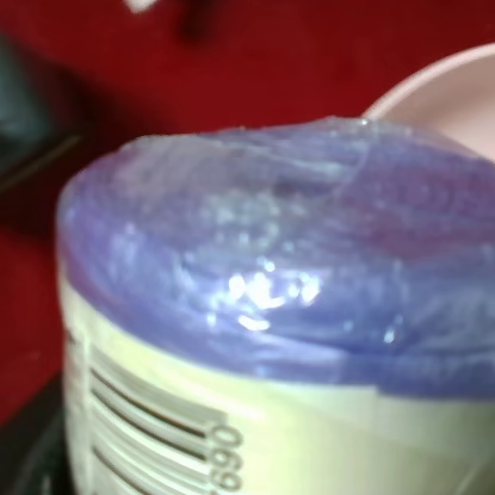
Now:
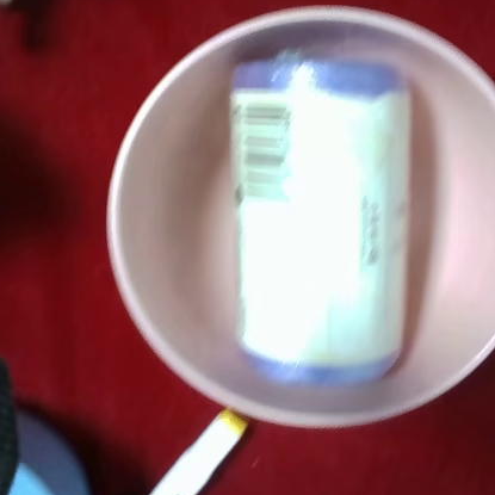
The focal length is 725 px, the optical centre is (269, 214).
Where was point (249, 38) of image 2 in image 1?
[492, 67]
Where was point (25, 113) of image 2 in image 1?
[171, 110]
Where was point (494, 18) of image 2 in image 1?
out of view
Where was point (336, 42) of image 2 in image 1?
out of view
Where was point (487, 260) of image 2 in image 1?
out of view
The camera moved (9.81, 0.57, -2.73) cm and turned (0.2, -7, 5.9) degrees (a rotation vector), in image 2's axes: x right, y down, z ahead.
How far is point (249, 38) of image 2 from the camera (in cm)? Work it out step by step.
Same point in image 1: (492, 67)
Lens distortion: small
With the camera's turn undone = (492, 67) rotated by (-0.2, 7, -5.9) degrees = (576, 35)
Parallax in x = 576 - 249 = 327 px
Pixels from centre = 576 - 269 = 307 px
Depth = (focal length * move right - pixels from centre * move ahead) / parallax = (725 * 9.81 - 307 * (-2.73)) / 327 = (7112.25 - (-838.11)) / 327 = 7950.36 / 327 = 24.3 cm
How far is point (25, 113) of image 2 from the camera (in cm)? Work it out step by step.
Same point in image 1: (171, 110)
Lens distortion: small
With the camera's turn undone = (171, 110) rotated by (-0.2, 7, -5.9) degrees = (250, 120)
Parallax in x = 250 - 25 = 225 px
Pixels from centre = 250 - 269 = -19 px
Depth = (focal length * move right - pixels from centre * move ahead) / parallax = (725 * 9.81 - (-19) * (-2.73)) / 225 = (7112.25 - 51.87) / 225 = 7060.38 / 225 = 31.4 cm
